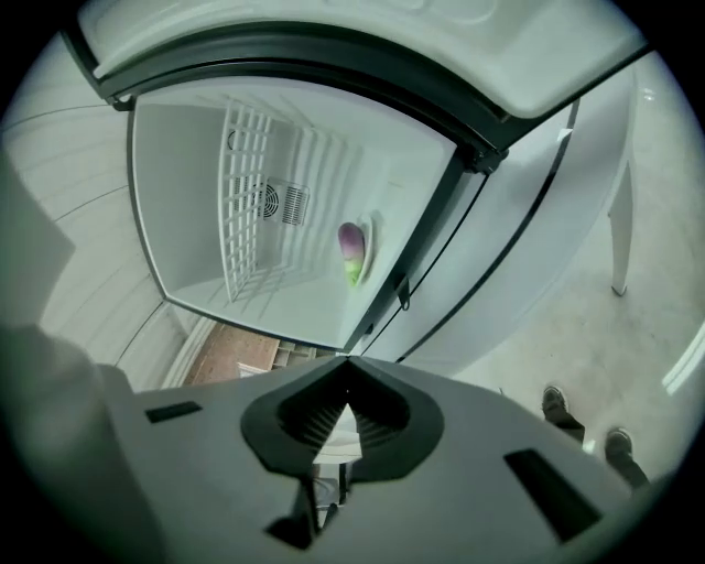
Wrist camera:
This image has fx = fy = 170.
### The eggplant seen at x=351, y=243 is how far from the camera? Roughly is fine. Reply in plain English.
28 centimetres from the camera.

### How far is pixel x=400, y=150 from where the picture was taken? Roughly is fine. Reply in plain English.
About 21 centimetres.

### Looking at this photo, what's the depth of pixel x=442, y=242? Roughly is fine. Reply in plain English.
19 centimetres or so.

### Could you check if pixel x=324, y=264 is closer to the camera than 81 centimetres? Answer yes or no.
Yes

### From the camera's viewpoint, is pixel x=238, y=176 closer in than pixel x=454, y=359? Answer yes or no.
No

